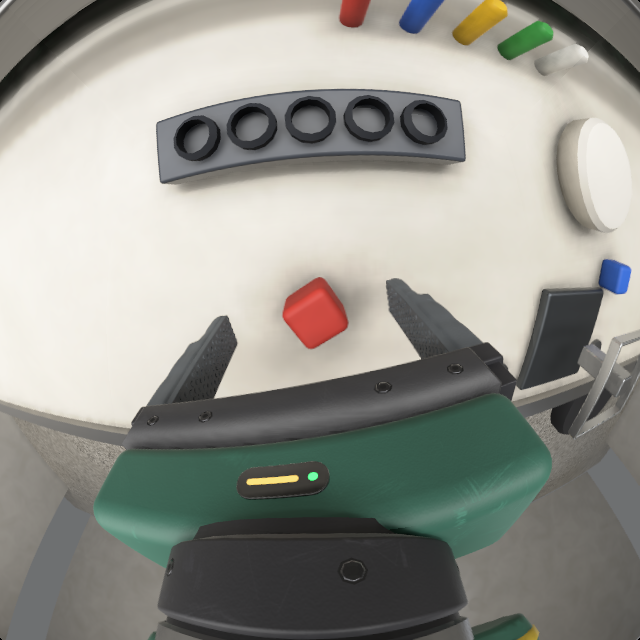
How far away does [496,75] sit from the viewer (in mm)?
135

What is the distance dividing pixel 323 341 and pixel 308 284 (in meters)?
0.045

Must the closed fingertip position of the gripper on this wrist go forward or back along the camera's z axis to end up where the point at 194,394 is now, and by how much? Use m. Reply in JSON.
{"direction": "back", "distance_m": 0.068}

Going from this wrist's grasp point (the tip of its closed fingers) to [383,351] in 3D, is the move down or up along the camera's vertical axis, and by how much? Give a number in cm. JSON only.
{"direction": "down", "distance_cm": 3.4}

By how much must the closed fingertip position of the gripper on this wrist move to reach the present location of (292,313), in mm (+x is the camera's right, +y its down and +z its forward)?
(-11, 0, 1)

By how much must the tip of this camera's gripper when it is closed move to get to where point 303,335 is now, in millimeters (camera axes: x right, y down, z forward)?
(-4, 16, 8)

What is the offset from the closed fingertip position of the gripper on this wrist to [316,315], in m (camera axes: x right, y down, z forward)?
(0.006, 0.002, 0.002)

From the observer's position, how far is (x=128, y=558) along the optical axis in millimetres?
2064

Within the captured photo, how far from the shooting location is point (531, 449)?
0.121 feet

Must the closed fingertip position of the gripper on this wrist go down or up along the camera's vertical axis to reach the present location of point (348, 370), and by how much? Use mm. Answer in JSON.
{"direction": "down", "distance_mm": 53}

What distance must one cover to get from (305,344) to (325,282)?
4.9 centimetres

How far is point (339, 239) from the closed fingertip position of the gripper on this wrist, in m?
0.064

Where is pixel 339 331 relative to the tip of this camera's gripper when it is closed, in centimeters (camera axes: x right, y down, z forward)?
(2.2, 1.3, 0.9)

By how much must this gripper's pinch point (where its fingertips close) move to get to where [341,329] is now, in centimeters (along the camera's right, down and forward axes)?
(2.3, 1.2, 0.8)

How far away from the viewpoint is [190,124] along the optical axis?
5.20 inches

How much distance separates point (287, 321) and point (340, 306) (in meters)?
0.041

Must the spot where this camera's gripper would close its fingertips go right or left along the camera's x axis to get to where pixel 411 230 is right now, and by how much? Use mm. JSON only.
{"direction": "right", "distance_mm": 81}

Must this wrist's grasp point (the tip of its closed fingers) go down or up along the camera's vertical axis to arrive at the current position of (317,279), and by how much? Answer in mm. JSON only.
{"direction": "up", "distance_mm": 26}

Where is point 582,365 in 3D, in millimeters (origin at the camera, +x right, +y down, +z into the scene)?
(297, 51, 202)

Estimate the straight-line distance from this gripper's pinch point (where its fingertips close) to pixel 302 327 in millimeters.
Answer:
12
